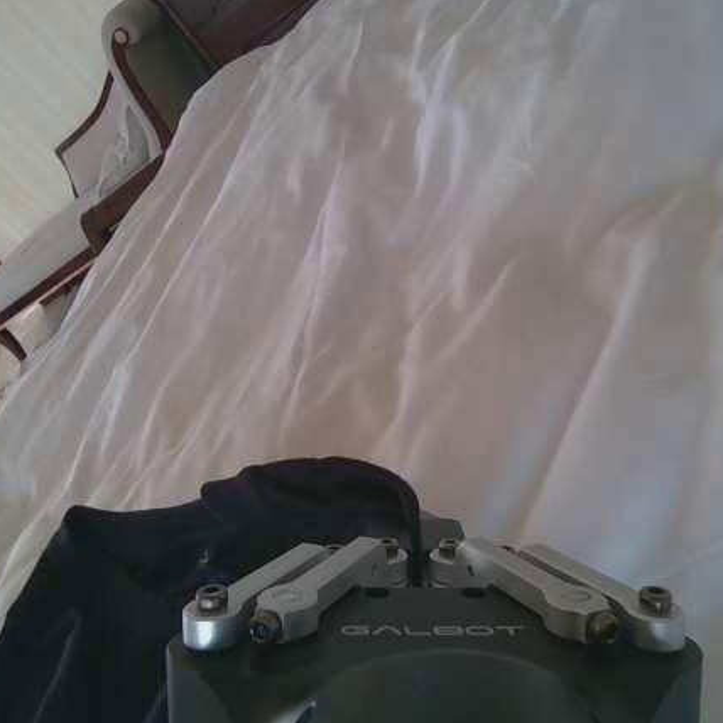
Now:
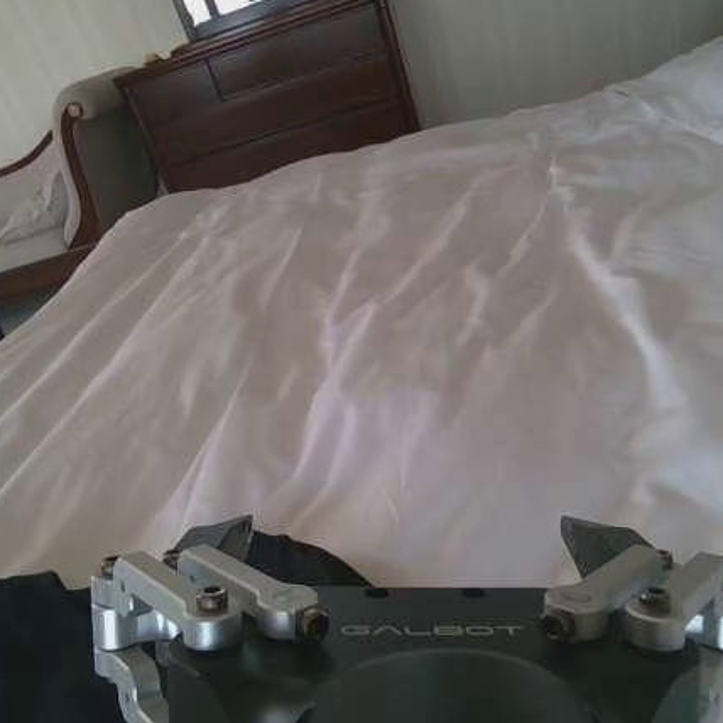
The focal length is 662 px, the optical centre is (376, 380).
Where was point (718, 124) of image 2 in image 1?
out of view
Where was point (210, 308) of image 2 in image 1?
[294, 115]
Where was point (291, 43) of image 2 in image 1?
out of view
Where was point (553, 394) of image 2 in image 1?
[678, 7]
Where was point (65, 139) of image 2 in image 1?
[122, 70]
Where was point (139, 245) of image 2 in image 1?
[215, 112]
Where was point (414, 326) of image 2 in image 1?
[504, 31]
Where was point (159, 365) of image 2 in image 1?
[261, 175]
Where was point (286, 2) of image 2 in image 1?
out of view
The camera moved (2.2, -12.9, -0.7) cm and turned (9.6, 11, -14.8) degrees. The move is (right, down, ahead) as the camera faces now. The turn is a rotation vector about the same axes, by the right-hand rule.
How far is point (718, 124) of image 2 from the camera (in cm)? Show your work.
Match in image 1: out of view, so can't triangulate
Estimated depth ~ 86.6 cm
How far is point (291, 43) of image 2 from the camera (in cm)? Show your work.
Match in image 1: out of view, so can't triangulate
Estimated depth ~ 253.5 cm
